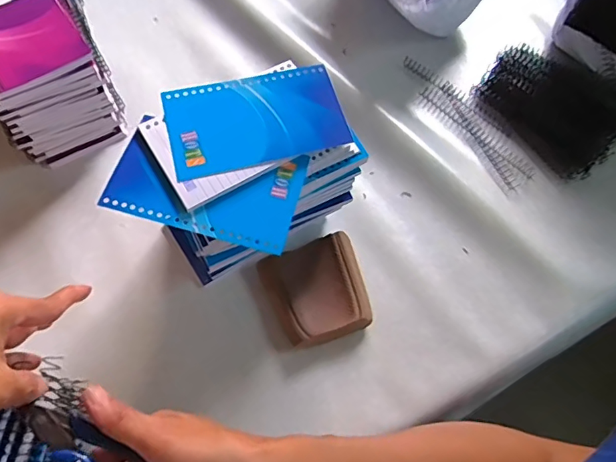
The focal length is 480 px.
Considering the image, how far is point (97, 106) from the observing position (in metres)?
0.47

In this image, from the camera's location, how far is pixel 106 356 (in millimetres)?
438

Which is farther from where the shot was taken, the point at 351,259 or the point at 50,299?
the point at 351,259

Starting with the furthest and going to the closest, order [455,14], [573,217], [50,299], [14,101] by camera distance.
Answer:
[455,14] → [573,217] → [14,101] → [50,299]

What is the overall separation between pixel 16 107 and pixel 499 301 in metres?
0.46

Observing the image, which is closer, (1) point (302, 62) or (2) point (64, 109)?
(2) point (64, 109)

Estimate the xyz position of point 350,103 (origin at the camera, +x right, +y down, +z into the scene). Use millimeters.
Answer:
(48, -142, 534)

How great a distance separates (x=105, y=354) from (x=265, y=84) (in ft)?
0.90

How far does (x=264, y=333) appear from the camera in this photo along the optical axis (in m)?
0.44

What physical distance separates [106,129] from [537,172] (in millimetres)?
454

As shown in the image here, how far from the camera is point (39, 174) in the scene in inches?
20.10

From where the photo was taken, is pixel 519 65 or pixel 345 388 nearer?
pixel 345 388

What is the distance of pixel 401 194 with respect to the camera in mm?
501

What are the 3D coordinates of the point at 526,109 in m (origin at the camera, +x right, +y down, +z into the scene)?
(0.248, -0.138, 0.531)

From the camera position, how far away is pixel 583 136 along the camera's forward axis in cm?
52.1

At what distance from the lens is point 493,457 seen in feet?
1.15

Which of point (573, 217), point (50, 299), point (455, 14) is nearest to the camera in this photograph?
point (50, 299)

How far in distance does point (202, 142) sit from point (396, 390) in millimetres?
263

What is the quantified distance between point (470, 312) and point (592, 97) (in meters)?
0.30

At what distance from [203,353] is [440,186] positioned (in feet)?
0.94

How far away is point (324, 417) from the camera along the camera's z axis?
413 mm

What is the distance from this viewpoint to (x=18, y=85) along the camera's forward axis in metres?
0.40

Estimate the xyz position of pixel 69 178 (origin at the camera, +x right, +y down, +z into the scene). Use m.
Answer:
(-0.245, -0.055, 0.508)
